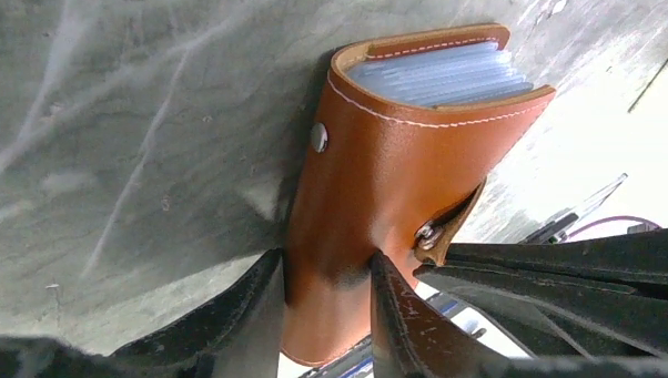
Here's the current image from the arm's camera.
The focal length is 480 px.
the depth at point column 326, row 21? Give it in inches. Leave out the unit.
3.9
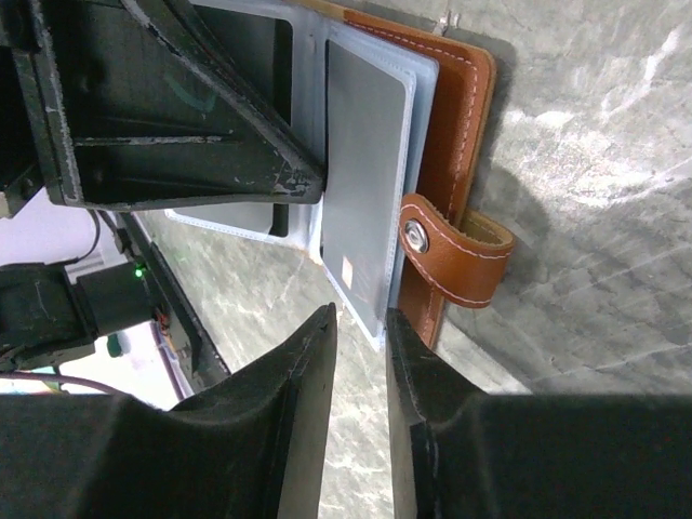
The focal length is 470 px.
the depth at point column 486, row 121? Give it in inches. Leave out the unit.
4.5
